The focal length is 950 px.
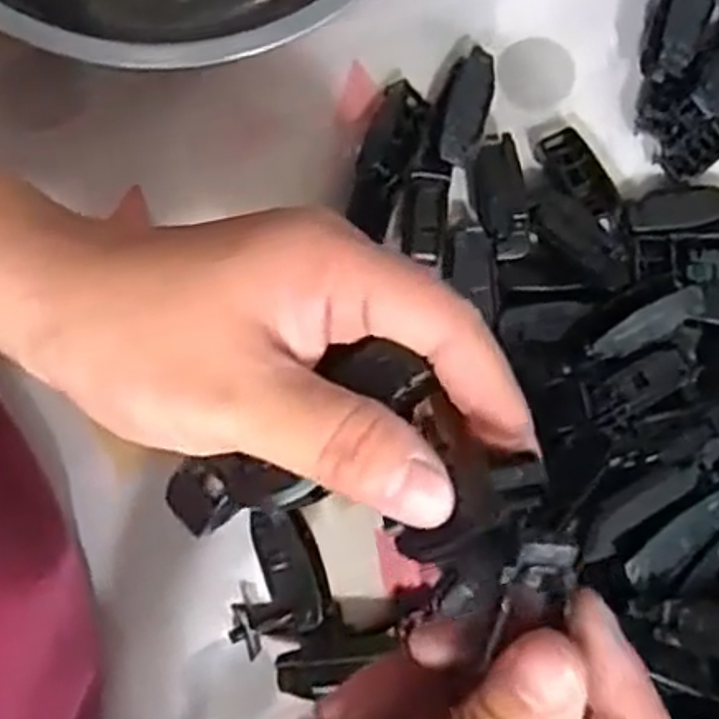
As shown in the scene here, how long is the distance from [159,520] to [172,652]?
0.046 m

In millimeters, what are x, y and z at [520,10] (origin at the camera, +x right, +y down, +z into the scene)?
(66, -143, 376)

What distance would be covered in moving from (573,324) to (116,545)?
0.184m

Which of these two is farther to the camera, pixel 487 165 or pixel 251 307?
pixel 487 165

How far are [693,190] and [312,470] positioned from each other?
0.739 ft

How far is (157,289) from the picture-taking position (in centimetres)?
21.2

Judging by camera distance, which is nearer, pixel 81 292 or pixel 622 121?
pixel 81 292

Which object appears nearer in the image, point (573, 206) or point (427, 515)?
point (427, 515)

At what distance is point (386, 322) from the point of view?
0.214 m

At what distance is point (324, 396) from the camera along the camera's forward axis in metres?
0.208

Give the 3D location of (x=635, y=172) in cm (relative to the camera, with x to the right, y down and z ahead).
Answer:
(11.2, -7.6, 37.6)

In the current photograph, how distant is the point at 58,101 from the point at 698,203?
0.253 m

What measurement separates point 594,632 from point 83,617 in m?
0.184

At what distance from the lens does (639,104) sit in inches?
14.66

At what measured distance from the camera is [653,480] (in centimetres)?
33.8

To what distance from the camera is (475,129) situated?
35.9 centimetres

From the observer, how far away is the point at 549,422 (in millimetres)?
324

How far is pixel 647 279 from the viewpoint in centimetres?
35.2

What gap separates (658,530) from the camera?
0.329m

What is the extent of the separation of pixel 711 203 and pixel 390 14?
5.75 inches

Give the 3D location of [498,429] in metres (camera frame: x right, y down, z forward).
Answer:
(0.031, 0.015, 0.214)
